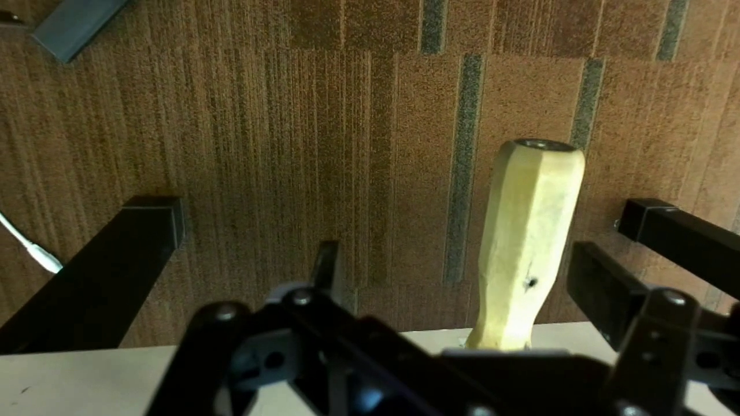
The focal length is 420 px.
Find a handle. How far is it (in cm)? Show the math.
Position in the image: (529, 230)
Edge pixels: (481, 238), (561, 255)
Span in pixels = sqrt((561 - 481)^2 + (255 - 238)^2) = 82 px
True span ≈ 3.5 cm
Distance from the camera = focal length * true span / span in pixels = 420 * 3.5 / 82 = 17.9 cm
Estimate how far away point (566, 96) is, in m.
1.056
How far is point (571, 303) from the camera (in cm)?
133.6
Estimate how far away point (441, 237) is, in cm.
115.3
